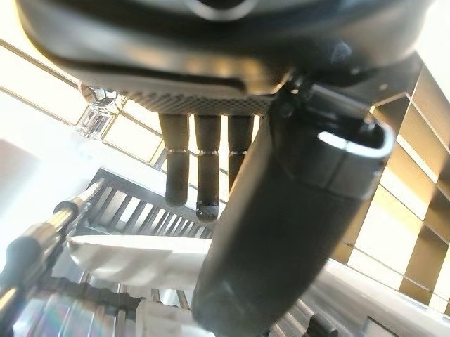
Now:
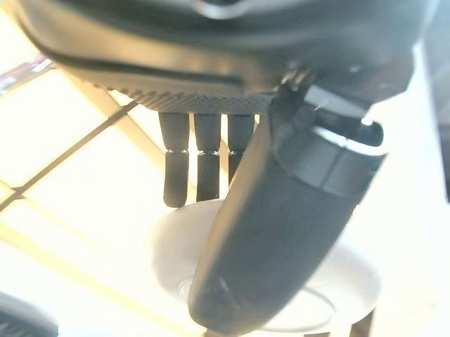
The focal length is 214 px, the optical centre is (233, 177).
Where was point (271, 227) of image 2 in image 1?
moved
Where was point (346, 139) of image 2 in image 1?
on the gripper
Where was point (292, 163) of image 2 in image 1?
moved
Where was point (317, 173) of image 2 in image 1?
moved
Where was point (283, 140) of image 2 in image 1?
moved
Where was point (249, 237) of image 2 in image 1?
moved
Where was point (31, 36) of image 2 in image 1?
on the gripper
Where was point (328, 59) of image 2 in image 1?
on the gripper
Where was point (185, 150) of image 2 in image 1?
moved
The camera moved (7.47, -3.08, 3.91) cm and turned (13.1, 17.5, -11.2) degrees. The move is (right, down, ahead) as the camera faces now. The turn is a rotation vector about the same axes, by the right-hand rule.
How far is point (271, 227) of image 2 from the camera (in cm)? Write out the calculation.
In image 1: it moved, so can't triangulate
Depth by eye ≈ 6.4 cm
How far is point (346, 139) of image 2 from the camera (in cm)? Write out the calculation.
In image 1: it moves with the camera, so can't triangulate
Depth by eye ≈ 5.4 cm
